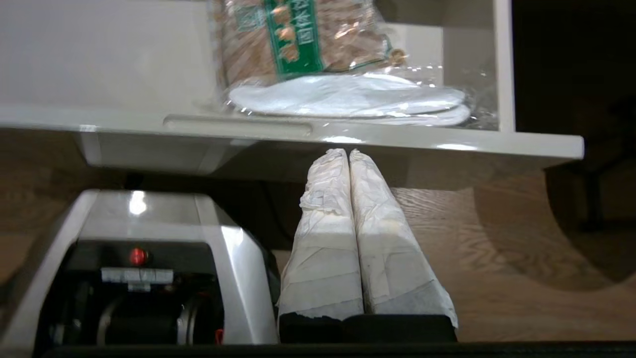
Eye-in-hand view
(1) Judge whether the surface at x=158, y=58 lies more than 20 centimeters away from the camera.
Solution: Yes
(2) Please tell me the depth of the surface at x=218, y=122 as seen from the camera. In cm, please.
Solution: 26.7 centimeters
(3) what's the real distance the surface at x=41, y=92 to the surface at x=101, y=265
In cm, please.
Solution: 30.9 centimeters
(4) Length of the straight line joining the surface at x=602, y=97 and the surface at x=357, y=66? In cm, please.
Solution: 87.1 centimeters
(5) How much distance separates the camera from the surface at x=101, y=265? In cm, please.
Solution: 58.6 centimeters
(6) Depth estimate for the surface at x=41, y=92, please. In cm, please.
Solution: 48.4 centimeters
